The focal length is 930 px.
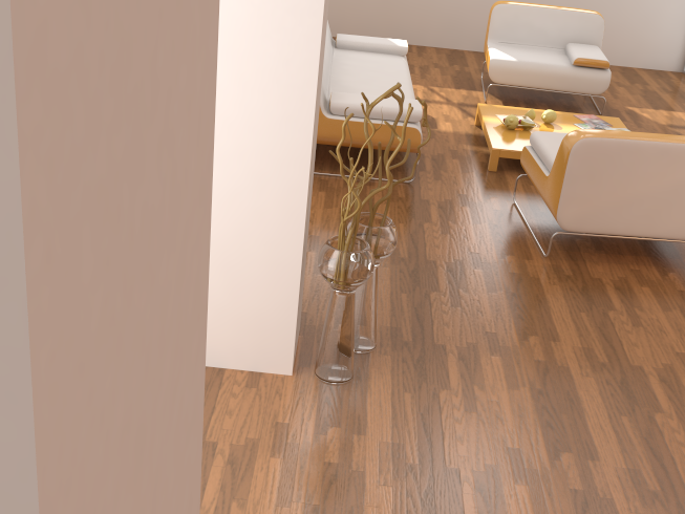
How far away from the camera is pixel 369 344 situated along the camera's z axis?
12.0 ft

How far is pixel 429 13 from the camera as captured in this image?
344 inches

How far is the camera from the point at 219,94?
302 centimetres

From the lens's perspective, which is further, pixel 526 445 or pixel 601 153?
pixel 601 153

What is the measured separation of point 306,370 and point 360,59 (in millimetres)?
3567

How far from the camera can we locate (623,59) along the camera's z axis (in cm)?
883

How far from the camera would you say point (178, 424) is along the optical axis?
851mm

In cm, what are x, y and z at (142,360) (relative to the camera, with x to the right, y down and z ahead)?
(-14, 7, 65)

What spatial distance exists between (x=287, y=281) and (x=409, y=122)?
7.52ft

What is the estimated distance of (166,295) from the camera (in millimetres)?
719

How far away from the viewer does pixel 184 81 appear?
0.70m

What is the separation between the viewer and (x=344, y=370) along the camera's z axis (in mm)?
3433

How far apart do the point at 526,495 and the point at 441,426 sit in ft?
1.36

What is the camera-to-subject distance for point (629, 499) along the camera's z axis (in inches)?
118

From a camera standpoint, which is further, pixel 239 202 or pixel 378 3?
pixel 378 3

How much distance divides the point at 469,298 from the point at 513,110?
270 centimetres

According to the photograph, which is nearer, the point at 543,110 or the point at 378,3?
the point at 543,110

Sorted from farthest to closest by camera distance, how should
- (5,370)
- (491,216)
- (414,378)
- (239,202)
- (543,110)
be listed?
(543,110) > (491,216) > (414,378) > (239,202) > (5,370)

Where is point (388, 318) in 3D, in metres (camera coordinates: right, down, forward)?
(0.20, 0.26, 3.94)

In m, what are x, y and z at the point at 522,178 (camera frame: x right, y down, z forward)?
(1.10, -0.48, 5.71)

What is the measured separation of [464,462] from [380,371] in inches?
22.8

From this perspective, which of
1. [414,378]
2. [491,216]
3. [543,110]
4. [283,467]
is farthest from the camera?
[543,110]

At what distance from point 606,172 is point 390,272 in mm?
1133
